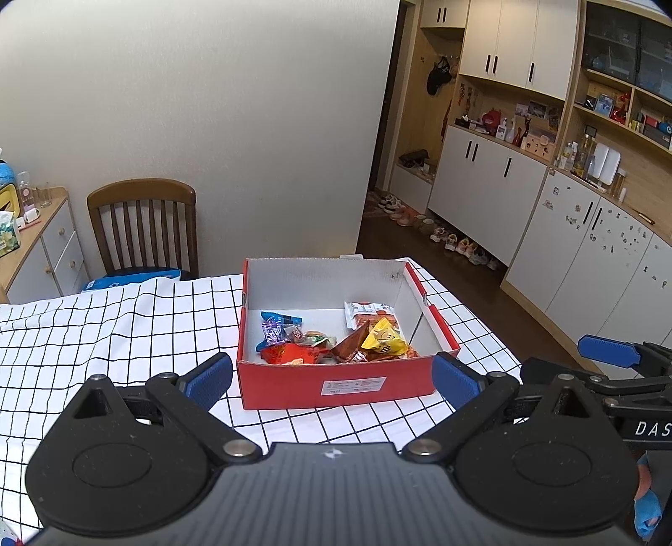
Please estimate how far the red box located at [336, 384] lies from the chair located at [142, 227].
1021 millimeters
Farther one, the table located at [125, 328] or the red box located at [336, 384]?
the table
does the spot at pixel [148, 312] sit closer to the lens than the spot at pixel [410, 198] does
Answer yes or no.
yes
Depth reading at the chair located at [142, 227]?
1015 millimeters
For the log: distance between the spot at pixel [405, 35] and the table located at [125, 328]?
3201 millimeters
